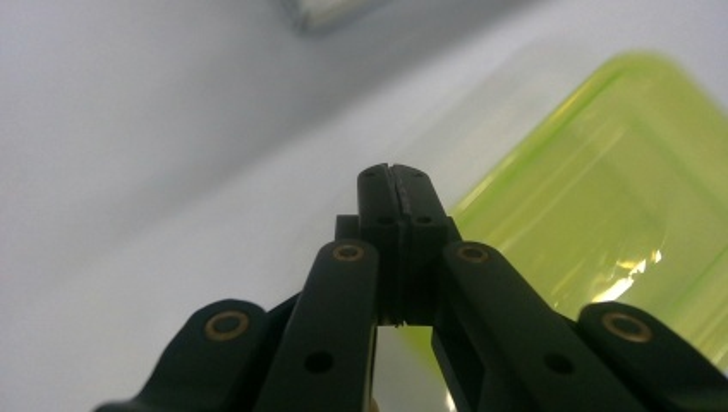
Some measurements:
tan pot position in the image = Not in this picture
